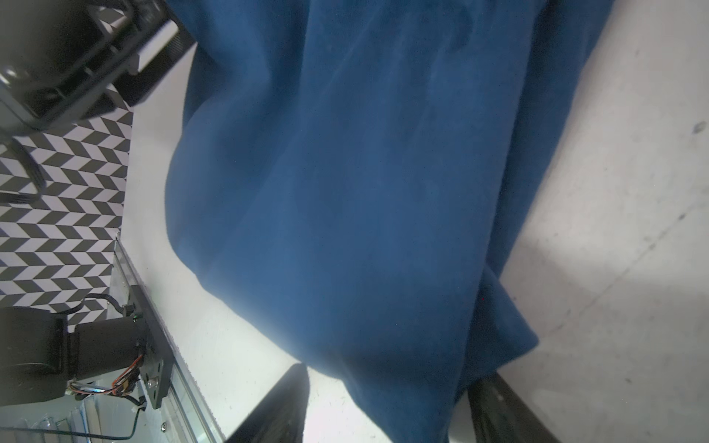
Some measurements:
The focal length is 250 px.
The nearer to the camera, of point (346, 136) and point (174, 358), is point (346, 136).
Of point (318, 143) and point (218, 135), nearest the camera position is point (318, 143).
From the lens, point (450, 36) is about 8 cm away.
The distance between the camera and point (342, 260) comes out to 9 cm.
From the lens, point (649, 89) is about 7 cm away.
